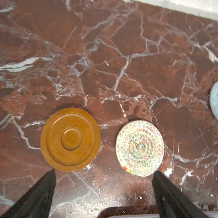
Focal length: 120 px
1. whats the distance gripper tips -> the amber coaster @ (x=70, y=139)
Answer in a sentence.
It measures 15.1 centimetres.
2. How far does the cream woven coaster @ (x=139, y=148) sit to either side of the jaws? Answer in a sentence.
My estimate is 7.6 centimetres right.
3. Along the line the hand is pointing, how far ahead of the fingertips does the cream woven coaster @ (x=139, y=148) lie? Tell me briefly.
Approx. 12.9 centimetres.
